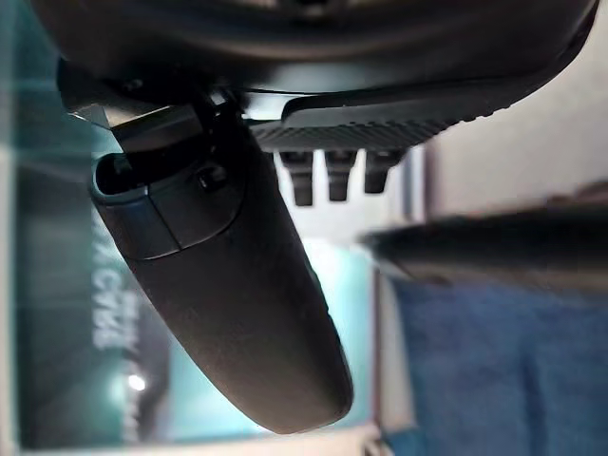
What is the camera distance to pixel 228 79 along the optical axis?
50 millimetres

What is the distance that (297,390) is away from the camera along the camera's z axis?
74 mm

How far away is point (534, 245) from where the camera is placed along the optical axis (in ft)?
0.470

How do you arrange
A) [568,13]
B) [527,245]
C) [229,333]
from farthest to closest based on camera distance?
[527,245], [229,333], [568,13]

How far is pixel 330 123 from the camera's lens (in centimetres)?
6.7

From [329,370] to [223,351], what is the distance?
0.027 m

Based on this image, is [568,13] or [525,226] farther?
[525,226]

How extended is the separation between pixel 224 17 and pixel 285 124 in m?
0.030

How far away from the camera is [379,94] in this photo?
0.055 meters

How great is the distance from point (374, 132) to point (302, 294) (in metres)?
0.044

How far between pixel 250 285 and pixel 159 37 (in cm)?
4.4

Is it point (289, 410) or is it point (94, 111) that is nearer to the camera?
point (94, 111)

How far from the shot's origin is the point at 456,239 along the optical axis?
16.9 cm

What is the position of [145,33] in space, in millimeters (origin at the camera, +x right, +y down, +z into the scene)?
(-22, -29, 41)

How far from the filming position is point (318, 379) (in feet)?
0.241

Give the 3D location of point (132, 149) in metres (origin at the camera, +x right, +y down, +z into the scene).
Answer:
(-0.030, -0.016, 0.051)

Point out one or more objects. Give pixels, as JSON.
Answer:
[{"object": "dark handle", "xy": [494, 245]}]

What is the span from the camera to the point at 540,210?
0.153 m
